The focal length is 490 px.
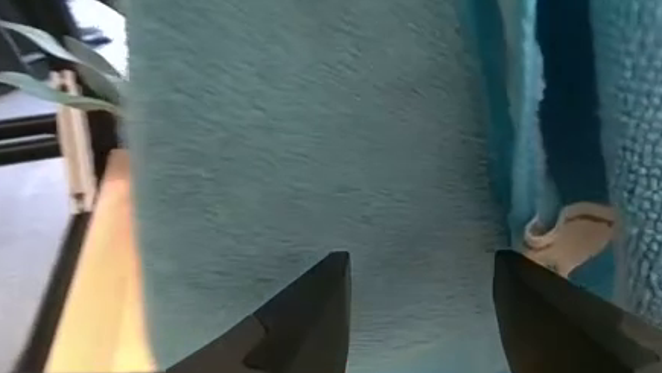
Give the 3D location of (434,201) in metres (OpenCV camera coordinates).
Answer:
(0.026, 0.004, 0.122)

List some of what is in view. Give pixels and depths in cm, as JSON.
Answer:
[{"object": "hanging cloth", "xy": [329, 111], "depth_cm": 11.9}]

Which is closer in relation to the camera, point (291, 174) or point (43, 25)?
point (291, 174)

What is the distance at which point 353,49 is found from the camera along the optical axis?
0.116 m

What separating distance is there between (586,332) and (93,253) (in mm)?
506

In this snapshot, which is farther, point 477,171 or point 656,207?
point 477,171

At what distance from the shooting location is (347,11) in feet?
0.372

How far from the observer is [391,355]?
130 mm

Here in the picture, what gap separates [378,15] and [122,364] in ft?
1.251

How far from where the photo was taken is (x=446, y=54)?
11.3 centimetres

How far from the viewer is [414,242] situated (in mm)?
125

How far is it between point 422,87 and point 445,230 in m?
0.036

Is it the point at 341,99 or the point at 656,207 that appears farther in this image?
the point at 341,99

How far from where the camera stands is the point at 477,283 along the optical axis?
0.124 m

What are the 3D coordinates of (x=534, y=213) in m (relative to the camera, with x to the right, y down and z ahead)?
(0.045, 0.006, 0.105)

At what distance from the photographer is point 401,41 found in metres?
0.114

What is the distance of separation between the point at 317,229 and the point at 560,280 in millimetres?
62

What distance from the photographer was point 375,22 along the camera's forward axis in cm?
11.3
